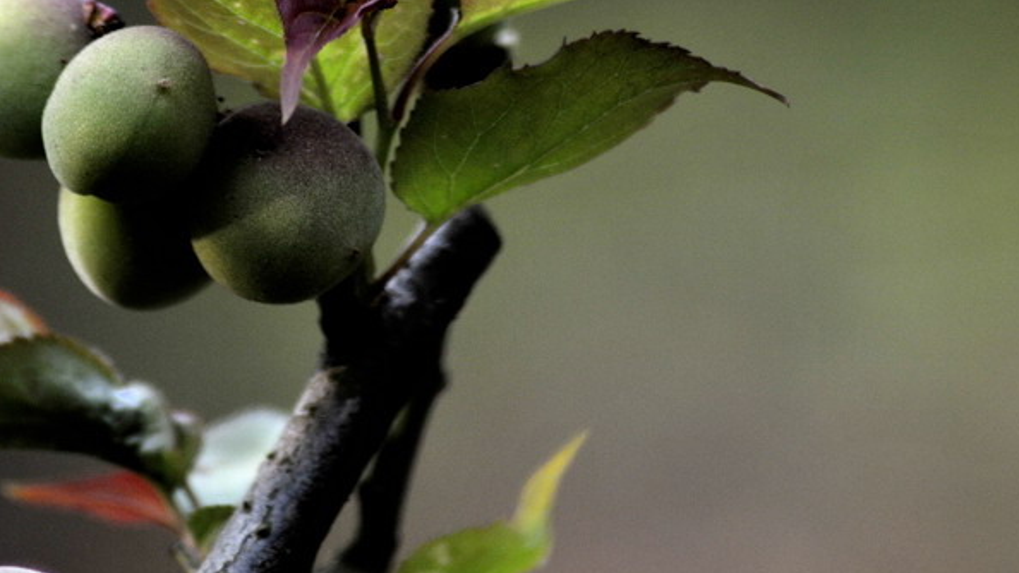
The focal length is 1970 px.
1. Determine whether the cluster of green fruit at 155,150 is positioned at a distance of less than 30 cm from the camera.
yes
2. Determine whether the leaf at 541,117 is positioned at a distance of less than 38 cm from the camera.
yes
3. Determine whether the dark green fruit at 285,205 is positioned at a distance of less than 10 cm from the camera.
no
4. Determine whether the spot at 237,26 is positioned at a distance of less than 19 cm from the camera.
no
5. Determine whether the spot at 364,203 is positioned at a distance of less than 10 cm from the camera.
no
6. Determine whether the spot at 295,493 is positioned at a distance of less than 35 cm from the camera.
yes
